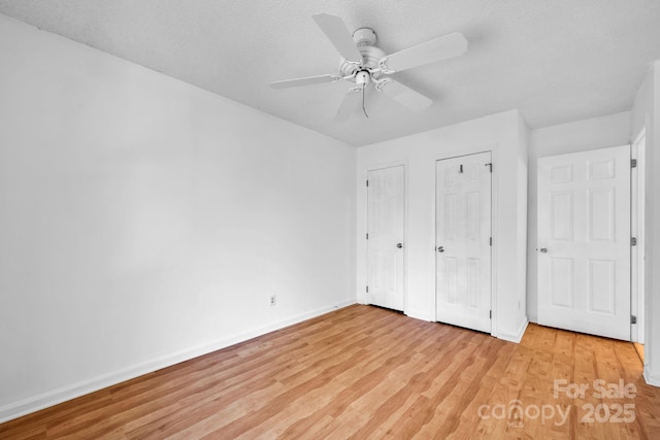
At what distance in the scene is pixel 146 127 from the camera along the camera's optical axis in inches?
91.0

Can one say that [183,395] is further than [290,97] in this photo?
No

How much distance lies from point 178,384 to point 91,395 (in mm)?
572

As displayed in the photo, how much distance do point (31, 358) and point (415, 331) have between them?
3.31 m

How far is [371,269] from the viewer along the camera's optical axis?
4289 millimetres

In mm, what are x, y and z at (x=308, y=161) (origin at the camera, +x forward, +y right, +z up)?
(3703, -285, 793)

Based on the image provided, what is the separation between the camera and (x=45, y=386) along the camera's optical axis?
1853 millimetres

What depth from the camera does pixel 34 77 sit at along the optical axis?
6.05ft

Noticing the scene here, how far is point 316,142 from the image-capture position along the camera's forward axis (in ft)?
12.5

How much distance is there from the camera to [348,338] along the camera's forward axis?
3023mm

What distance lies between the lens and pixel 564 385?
212 cm

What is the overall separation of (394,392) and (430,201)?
235 cm

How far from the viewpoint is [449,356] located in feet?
8.63

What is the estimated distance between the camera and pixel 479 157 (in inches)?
128

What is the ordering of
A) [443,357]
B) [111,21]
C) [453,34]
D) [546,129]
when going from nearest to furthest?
[453,34] → [111,21] → [443,357] → [546,129]

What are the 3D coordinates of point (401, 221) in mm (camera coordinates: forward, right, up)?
(3951, 1031, -15)

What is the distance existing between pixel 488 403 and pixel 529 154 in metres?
3.08

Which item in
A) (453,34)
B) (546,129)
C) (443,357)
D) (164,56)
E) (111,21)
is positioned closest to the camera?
(453,34)

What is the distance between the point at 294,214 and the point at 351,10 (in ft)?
7.50

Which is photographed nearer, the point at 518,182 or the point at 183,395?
the point at 183,395

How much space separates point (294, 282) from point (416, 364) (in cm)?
166

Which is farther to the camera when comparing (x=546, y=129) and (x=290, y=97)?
(x=546, y=129)

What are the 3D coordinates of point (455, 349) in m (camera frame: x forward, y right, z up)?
(2.76, 1.26, -1.31)
